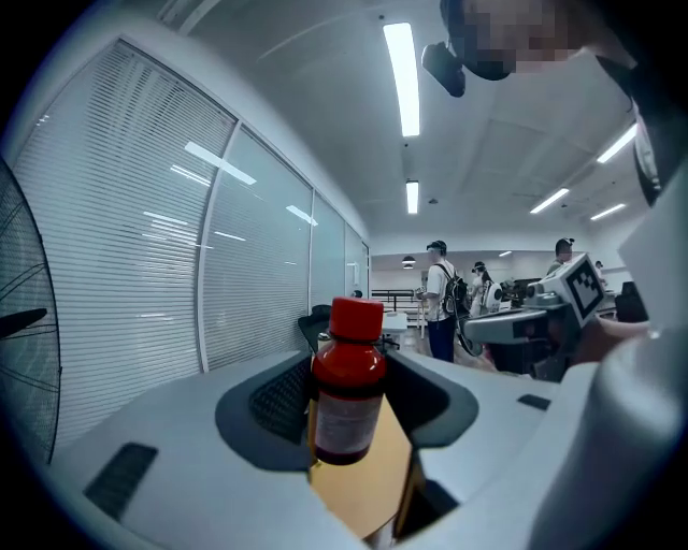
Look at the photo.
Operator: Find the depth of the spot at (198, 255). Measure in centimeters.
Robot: around 68.6 cm
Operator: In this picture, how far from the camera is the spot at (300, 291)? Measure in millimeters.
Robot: around 1548 mm
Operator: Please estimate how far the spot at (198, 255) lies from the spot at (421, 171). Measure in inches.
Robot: around 149.3 in
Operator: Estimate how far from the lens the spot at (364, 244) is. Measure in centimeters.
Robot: around 396.2 cm
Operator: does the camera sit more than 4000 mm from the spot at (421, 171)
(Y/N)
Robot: N
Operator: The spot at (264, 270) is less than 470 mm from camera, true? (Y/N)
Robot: N
